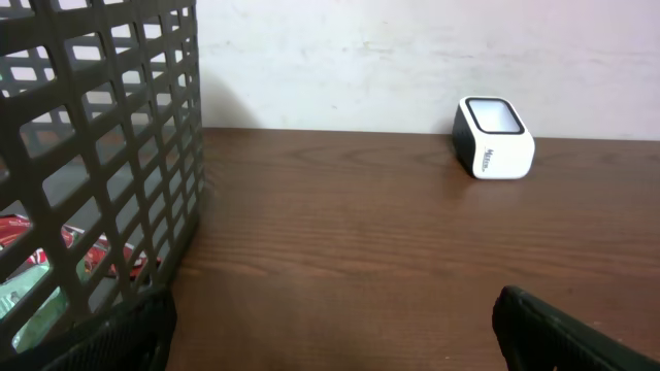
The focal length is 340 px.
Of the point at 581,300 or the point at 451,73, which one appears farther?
the point at 451,73

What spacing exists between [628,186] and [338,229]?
0.441 meters

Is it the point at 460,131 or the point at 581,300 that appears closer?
the point at 581,300

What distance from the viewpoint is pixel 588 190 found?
0.472m

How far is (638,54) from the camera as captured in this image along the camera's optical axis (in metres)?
0.565

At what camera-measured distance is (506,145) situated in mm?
462

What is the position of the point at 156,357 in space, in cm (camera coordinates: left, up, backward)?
(4.8, -4.6, -9.0)

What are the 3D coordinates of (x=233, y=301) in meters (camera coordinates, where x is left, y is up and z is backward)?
(0.086, -0.101, -0.292)

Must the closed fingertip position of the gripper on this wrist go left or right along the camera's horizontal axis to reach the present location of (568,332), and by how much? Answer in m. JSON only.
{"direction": "right", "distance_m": 0.049}

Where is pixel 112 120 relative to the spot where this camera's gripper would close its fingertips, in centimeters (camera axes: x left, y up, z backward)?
(11.0, 6.7, -7.2)

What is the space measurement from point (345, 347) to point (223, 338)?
0.319ft

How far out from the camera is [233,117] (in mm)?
597

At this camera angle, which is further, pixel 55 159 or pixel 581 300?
pixel 581 300

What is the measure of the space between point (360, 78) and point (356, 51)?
0.046 m

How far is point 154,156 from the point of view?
8.84 inches

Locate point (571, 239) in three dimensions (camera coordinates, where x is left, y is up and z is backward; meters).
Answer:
(-0.275, -0.062, -0.380)

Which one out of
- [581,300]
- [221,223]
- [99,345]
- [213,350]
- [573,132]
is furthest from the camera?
[573,132]

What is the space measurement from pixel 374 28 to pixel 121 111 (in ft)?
1.458

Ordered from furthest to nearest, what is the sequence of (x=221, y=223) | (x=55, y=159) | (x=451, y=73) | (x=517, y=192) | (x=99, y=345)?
1. (x=451, y=73)
2. (x=517, y=192)
3. (x=221, y=223)
4. (x=55, y=159)
5. (x=99, y=345)

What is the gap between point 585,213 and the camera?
423 millimetres

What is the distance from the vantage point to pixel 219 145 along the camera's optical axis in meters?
0.548

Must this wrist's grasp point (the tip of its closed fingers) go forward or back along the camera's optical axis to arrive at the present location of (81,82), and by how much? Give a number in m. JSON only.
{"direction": "forward", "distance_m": 0.046}

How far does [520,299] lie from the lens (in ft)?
0.275

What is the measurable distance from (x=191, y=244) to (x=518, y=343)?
1.081 feet

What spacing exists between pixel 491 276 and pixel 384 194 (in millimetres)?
166

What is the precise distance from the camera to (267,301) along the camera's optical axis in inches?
11.61

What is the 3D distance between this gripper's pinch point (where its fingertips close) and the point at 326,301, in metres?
0.214
